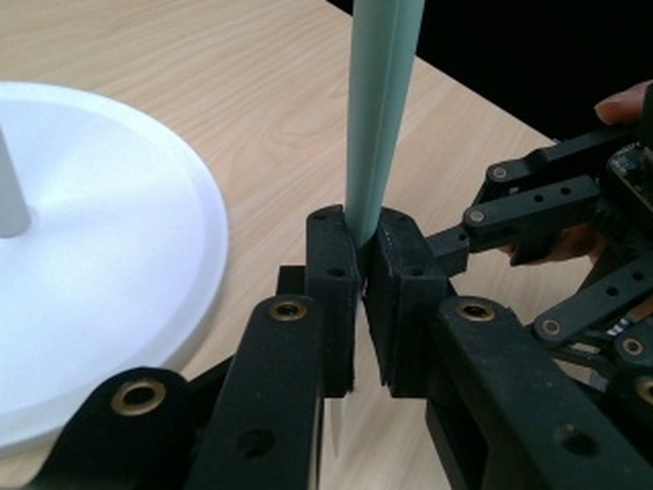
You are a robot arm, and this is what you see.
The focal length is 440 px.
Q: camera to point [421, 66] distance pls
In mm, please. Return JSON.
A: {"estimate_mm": 450}
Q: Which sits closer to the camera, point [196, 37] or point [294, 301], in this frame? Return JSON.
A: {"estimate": "point [294, 301]"}
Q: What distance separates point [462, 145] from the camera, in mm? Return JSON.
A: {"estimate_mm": 385}
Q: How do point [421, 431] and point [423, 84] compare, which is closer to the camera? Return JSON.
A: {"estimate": "point [421, 431]"}
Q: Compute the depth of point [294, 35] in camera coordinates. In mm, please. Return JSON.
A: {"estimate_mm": 412}
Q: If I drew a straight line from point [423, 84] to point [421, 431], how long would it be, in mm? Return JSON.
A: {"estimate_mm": 327}
